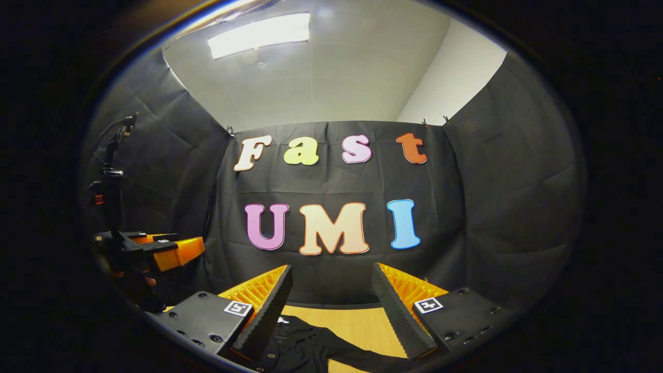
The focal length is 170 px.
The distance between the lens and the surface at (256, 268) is 33 inches.
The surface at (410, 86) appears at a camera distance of 56 inches.
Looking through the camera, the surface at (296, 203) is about 36 inches away.
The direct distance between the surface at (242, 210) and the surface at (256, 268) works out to 16 inches.
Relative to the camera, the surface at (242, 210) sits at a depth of 37 inches.
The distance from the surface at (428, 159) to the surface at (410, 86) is 55 inches.
